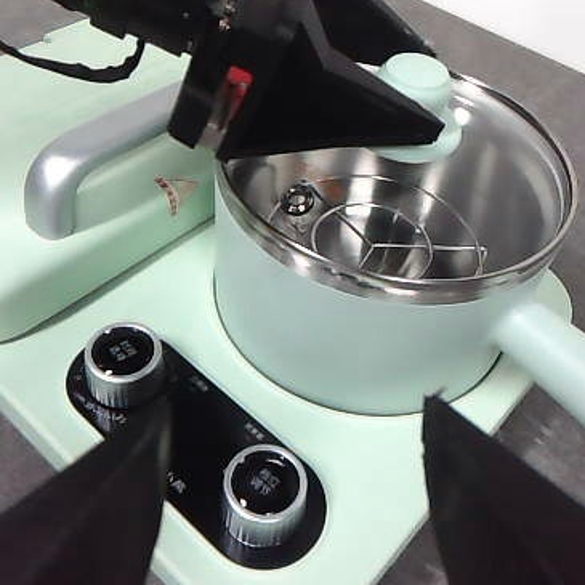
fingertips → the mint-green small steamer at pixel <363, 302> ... 153 mm
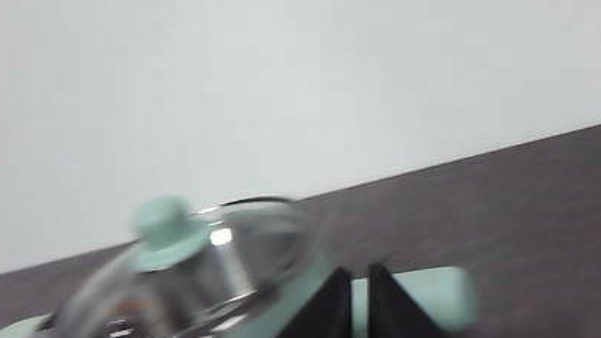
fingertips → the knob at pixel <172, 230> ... 274 mm
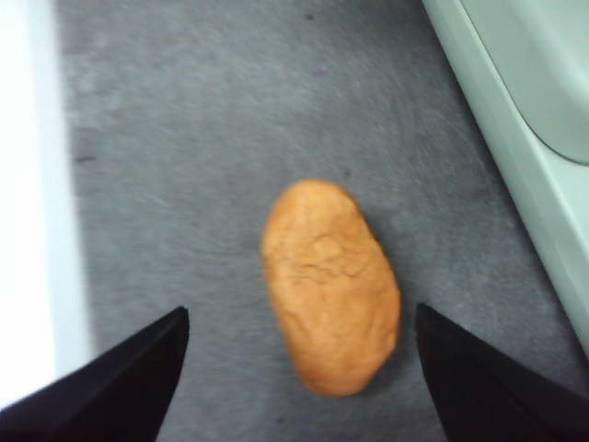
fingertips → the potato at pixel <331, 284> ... 39 mm
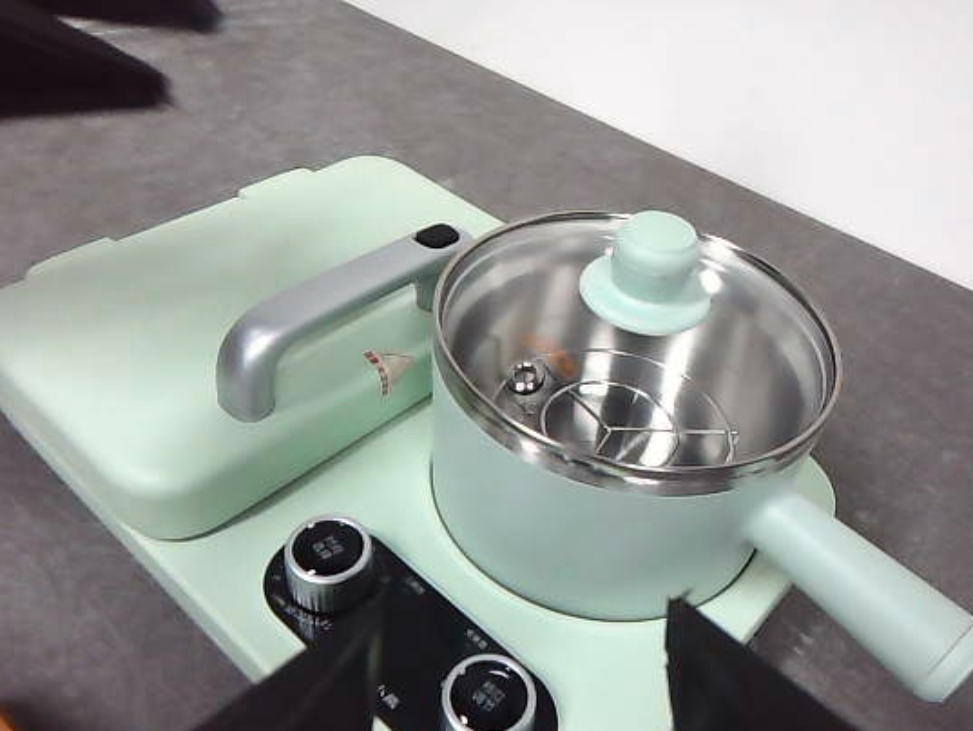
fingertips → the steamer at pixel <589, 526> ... 163 mm
